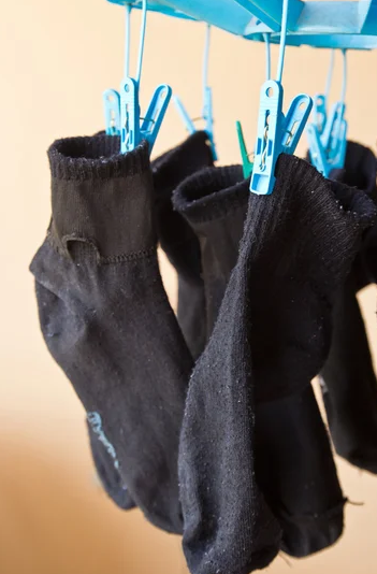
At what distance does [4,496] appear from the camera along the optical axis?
1.26 m

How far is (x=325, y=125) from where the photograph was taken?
0.63 metres

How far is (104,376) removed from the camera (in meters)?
0.53

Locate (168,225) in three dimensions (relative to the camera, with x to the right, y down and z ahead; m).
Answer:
(-0.02, -0.06, 0.62)

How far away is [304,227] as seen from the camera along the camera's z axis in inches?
17.3

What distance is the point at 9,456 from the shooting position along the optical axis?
1231 millimetres

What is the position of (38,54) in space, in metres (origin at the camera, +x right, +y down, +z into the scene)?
(-0.23, -0.35, 1.06)

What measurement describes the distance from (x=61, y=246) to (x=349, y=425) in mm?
312

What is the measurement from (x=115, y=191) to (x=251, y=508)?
224 millimetres

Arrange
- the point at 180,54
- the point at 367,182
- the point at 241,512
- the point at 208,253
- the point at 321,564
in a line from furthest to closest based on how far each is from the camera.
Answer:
the point at 321,564 > the point at 180,54 > the point at 367,182 > the point at 208,253 > the point at 241,512

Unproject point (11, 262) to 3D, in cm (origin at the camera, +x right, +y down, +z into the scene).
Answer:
(-29, -4, 116)

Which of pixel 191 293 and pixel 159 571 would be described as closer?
pixel 191 293

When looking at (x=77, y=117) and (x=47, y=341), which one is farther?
(x=77, y=117)

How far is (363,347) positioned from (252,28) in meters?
0.29

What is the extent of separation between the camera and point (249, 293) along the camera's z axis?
44 cm

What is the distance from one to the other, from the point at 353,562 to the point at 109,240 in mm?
1018

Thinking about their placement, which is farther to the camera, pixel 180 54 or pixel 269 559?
pixel 180 54

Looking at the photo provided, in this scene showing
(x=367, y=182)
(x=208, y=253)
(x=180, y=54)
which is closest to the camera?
(x=208, y=253)

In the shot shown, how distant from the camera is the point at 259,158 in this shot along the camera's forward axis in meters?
0.40

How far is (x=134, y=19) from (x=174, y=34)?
200mm

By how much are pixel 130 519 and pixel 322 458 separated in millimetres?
832

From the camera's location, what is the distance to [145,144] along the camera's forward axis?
1.52 feet

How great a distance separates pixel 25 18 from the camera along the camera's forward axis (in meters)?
1.04
